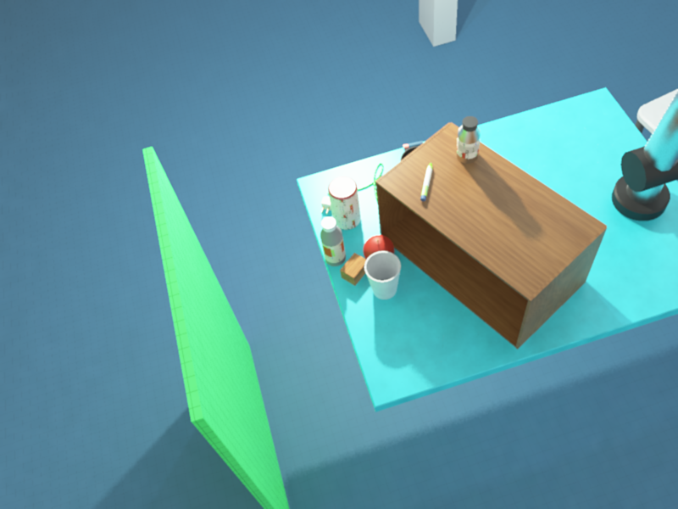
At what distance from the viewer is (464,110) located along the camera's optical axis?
110.58 inches

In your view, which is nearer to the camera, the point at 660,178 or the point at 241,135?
the point at 660,178

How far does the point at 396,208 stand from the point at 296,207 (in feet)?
3.747

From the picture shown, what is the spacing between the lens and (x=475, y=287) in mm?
1462

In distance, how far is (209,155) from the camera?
2817 millimetres

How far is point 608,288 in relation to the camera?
1.434 metres

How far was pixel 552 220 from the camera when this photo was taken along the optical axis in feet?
4.266

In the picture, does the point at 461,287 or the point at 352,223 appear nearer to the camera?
the point at 461,287

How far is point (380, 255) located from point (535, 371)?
3.208ft

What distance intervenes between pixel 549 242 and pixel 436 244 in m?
0.311

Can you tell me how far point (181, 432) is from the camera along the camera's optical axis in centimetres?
217.4

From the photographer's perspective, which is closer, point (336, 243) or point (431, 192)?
point (431, 192)

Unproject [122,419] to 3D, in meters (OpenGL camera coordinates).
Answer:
(-0.709, -0.540, -2.219)

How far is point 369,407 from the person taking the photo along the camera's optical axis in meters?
2.155

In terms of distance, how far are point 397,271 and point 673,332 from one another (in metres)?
1.233

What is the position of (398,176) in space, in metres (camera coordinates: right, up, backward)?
(0.123, 0.162, -1.398)

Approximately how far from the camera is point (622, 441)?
201.9 cm

